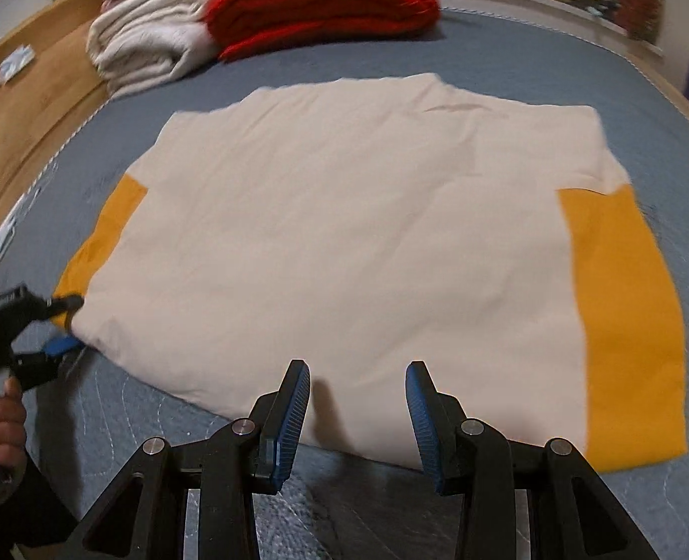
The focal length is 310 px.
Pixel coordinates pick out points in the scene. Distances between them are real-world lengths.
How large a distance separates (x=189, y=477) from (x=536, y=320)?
210mm

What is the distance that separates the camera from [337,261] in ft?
0.65

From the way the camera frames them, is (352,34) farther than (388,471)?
Yes

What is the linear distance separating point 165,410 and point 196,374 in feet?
0.15

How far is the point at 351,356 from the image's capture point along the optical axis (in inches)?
7.33

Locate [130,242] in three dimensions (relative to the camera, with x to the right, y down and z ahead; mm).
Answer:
(-233, -42, 275)

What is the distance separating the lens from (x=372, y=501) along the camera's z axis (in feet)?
0.46

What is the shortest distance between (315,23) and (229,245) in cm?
65.6

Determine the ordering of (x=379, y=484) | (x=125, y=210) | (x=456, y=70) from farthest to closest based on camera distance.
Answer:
(x=456, y=70) → (x=125, y=210) → (x=379, y=484)

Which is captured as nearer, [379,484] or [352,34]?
[379,484]

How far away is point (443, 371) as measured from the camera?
170 millimetres

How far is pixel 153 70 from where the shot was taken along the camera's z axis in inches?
25.29

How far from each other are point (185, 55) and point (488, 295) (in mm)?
899

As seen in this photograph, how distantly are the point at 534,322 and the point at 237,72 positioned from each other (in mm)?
747

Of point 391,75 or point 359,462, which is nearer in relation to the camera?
point 359,462

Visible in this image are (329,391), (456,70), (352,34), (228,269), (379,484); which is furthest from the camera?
(352,34)

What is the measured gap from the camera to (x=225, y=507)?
0.05m

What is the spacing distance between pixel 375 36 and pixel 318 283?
68.8 centimetres

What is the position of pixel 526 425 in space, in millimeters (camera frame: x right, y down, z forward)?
(105, 84, 142)

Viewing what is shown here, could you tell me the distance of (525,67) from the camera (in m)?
0.42

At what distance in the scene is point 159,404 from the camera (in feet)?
0.62

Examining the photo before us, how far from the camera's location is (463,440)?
0.07 meters

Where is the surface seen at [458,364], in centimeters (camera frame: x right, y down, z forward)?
(6.8, 5.1, 17.1)
